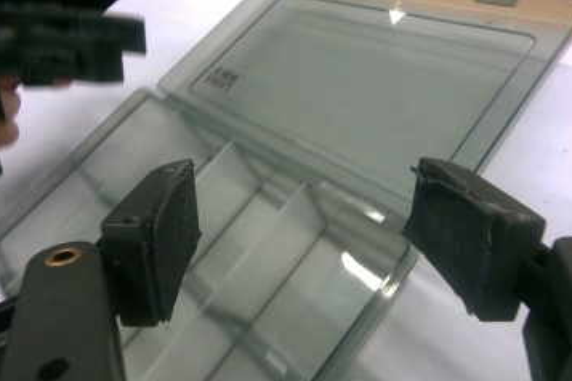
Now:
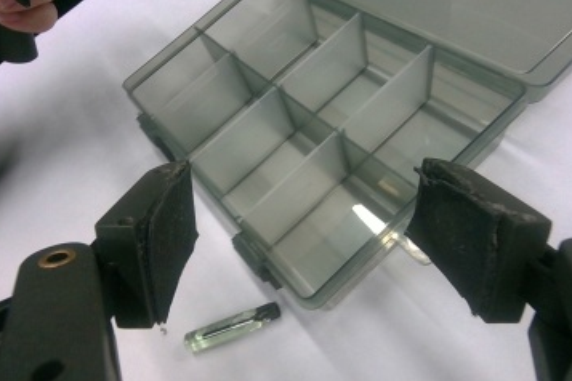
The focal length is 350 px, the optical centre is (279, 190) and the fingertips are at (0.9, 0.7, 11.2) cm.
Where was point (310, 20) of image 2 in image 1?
[197, 138]
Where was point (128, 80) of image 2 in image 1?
out of view
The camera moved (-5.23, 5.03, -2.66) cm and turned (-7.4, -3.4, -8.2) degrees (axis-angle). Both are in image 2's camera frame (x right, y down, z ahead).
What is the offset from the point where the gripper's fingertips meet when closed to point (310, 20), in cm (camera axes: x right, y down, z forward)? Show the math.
In image 1: (197, 138)
Lens distortion: small
Without the rotation = (197, 138) rotated by (7.4, 3.4, 8.2) degrees = (228, 82)
Disparity in x = 228 - 310 = -82 px
Pixels from centre = 228 - 279 = -51 px
Depth = (focal length · move right - pixels from centre · move ahead) / disparity = (350 · (-5.23) - (-51) · (-2.66)) / (-82) = (-1830.5 - 135.66) / (-82) = -1966.16 / (-82) = 24.0 cm
Right of the camera = (x - centre x) · depth / focal length = (310 - 279) · 24.0 / 350 = 2.1 cm
Down from the camera = (y - centre y) · depth / focal length = (20 - 190) · 24.0 / 350 = -11.7 cm
From the fingertips = (right, down, depth) - fingertips = (2.1, -11.7, 24.0) - (0.9, 0.7, 11.2) = (1.2, -12.4, 12.8) cm
Between the fingers? no
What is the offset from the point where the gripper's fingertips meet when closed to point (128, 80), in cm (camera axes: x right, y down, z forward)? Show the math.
In image 1: out of view, so can't triangulate
Depth ≈ 23.5 cm
Right of the camera = (x - centre x) · depth / focal length = (128 - 279) · 23.5 / 350 = -10.1 cm
Down from the camera = (y - centre y) · depth / focal length = (80 - 190) · 23.5 / 350 = -7.4 cm
From the fingertips = (right, down, depth) - fingertips = (-10.1, -7.4, 23.5) - (0.9, 0.7, 11.2) = (-11.0, -8.1, 12.3) cm
Between the fingers? no
